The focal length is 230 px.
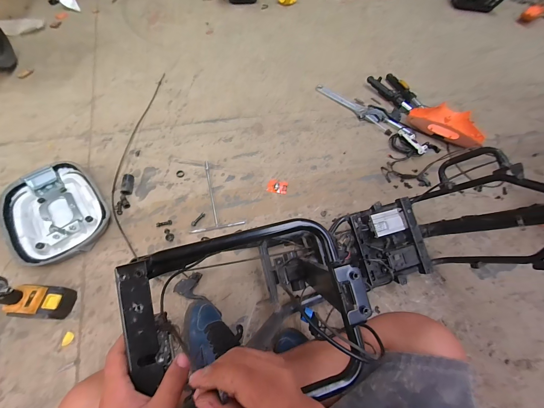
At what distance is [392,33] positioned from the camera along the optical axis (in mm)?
1477

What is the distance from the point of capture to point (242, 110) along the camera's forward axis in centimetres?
109.7

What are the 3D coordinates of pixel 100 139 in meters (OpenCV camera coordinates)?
(-0.714, -0.269, 0.974)

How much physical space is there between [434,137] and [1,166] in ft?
5.827

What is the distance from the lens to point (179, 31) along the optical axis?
1.436 m

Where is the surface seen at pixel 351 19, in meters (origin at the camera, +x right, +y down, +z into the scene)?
(0.534, -1.241, 1.573)

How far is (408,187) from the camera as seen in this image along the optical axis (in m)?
0.923

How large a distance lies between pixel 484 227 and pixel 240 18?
1.754 m

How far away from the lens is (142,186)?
0.869m

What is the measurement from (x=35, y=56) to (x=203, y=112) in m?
1.026

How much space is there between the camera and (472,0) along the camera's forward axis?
1.637 meters

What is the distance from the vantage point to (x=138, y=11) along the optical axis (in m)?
1.531

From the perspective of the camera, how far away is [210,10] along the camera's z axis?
5.187 feet

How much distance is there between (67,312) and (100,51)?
135.0cm

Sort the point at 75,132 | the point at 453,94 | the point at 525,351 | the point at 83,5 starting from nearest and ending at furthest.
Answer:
the point at 525,351 → the point at 75,132 → the point at 453,94 → the point at 83,5

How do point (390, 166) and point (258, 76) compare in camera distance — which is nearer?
point (390, 166)

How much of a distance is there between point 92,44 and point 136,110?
2.128ft

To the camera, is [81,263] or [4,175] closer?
[81,263]

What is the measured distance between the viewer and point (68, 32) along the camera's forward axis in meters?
1.367

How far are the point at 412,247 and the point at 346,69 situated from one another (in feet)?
3.439

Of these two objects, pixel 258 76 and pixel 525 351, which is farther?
pixel 258 76

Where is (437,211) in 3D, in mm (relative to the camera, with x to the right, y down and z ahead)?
(626, 27, 884)

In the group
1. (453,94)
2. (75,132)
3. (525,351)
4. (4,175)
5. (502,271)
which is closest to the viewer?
(525,351)
